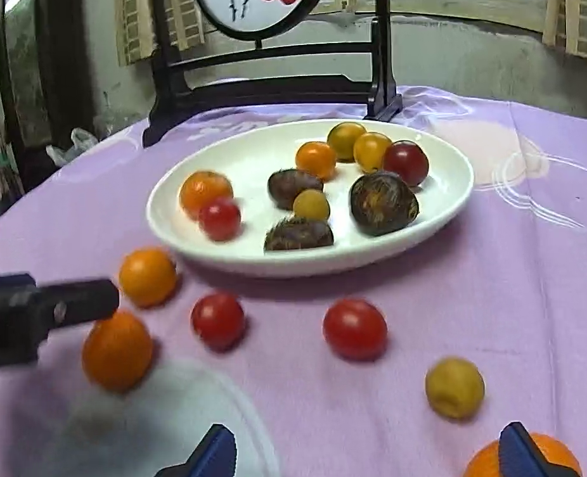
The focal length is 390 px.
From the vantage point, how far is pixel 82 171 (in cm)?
51.1

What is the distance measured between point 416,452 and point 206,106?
574 mm

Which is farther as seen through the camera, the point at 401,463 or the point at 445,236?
the point at 445,236

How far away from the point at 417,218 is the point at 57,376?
271 mm

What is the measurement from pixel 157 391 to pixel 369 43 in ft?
1.425

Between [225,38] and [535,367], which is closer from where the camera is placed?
[535,367]

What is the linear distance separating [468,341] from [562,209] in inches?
6.79

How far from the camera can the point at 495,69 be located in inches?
35.45

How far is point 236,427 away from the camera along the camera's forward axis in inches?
6.41

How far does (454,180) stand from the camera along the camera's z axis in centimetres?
28.6

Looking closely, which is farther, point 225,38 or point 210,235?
point 225,38

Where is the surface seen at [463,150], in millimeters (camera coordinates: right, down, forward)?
(168, -97, 369)

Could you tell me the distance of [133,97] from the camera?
145.2 cm

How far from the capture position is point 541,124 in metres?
0.421

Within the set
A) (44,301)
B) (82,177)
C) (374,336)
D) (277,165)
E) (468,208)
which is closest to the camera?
(44,301)

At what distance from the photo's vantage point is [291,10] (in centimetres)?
43.2

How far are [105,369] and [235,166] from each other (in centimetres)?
25.2

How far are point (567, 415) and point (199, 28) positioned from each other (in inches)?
52.19

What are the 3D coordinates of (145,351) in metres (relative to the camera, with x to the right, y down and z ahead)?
(-0.081, 0.055, 0.193)

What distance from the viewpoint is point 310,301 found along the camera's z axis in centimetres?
22.5

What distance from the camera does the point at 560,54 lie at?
781 millimetres

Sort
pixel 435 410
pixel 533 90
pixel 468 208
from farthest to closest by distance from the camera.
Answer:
1. pixel 533 90
2. pixel 468 208
3. pixel 435 410

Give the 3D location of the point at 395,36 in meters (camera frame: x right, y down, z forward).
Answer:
(0.251, -0.586, 0.976)
